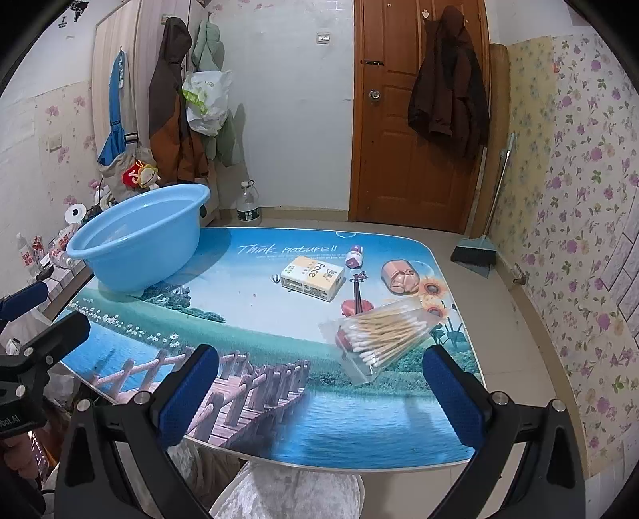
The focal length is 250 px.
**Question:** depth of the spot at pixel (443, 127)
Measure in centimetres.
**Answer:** About 104.6 cm

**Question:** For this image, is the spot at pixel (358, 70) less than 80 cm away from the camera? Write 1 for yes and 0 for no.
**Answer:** 0

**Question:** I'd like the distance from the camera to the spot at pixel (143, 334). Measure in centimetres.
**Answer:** About 22.0 cm

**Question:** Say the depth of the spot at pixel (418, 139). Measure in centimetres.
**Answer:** About 129.8 cm

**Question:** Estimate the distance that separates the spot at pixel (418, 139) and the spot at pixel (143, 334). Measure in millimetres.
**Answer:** About 1642 mm

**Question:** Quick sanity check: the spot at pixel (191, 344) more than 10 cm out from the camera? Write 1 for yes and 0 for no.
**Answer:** 1

